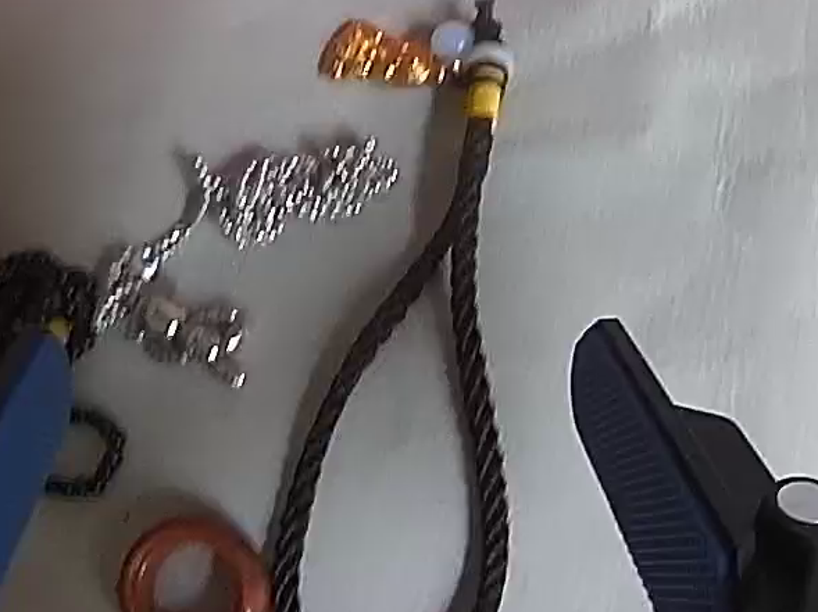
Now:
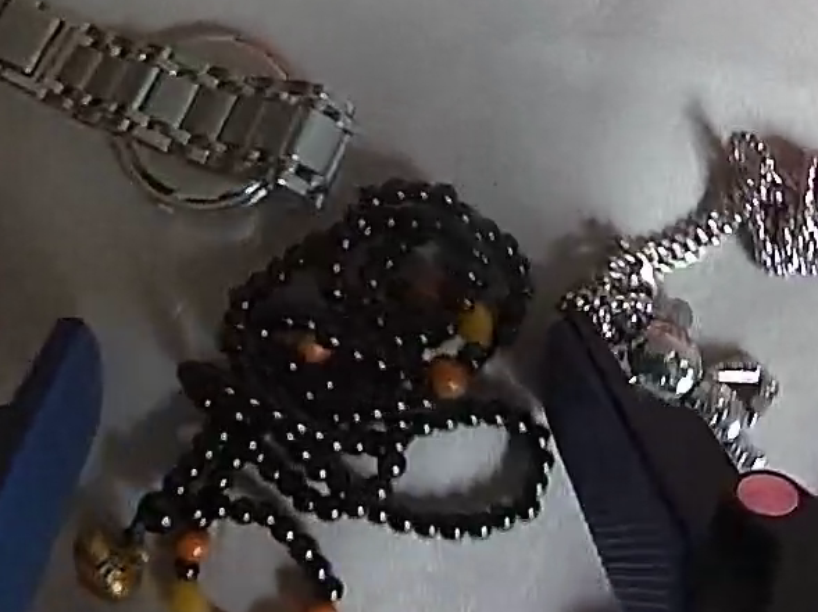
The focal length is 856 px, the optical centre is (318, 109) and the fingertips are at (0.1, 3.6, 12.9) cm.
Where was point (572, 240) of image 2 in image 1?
[100, 260]
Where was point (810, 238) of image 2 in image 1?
[259, 213]
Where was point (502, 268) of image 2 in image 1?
[73, 291]
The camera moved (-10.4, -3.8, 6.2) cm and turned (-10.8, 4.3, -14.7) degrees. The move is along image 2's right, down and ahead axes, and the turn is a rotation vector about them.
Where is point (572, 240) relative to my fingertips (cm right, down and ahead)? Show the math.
In image 1: (100, 260)
Lens distortion: small
Corrected for the turn = (100, 260) rotated by (10.8, -4.3, 14.7) degrees = (22, 31)
Parallax in x = 22 - 572 = -550 px
Pixels from centre = 22 - 318 = -296 px
Depth = (focal length × move right - pixels from centre × move ahead) / parallax = (856 × (-10.4) - (-296) × 6.2) / (-550) = (-8902.4 - (-1835.2)) / (-550) = -7067.2 / (-550) = 12.8 cm
Right of the camera ≈ 4.0 cm
Down from the camera ≈ 2.0 cm
From the fingertips = (right, down, depth) - fingertips = (4.0, 2.0, 12.8) - (0.1, 3.6, 12.9) = (3.9, -1.6, -0.1) cm
Between the fingers? maybe
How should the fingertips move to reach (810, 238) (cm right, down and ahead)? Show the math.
In image 1: (259, 213)
Lens distortion: too large to triangulate
Estimated depth ≈ 11.8 cm
Right of the camera ≈ 7.8 cm
Down from the camera ≈ 2.0 cm
From the fingertips = (right, down, depth) - fingertips = (7.8, 2.0, 11.8) - (0.1, 3.6, 12.9) = (7.7, -1.6, -1.1) cm
Between the fingers? no
